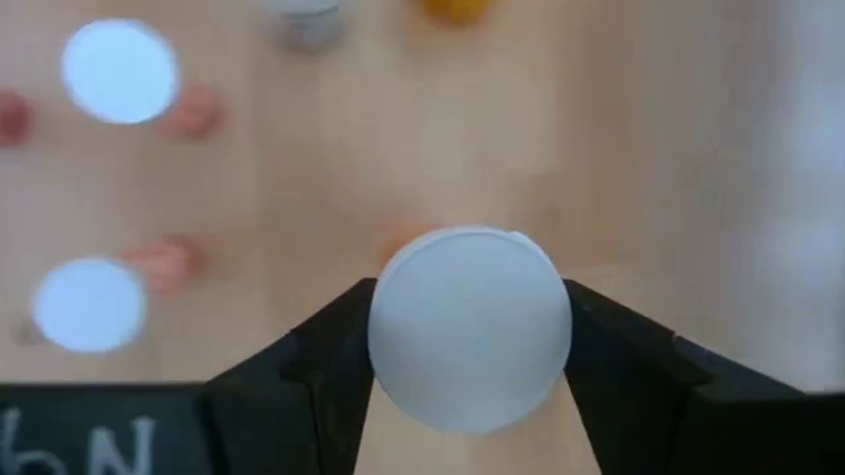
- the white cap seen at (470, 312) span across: 4.3 cm
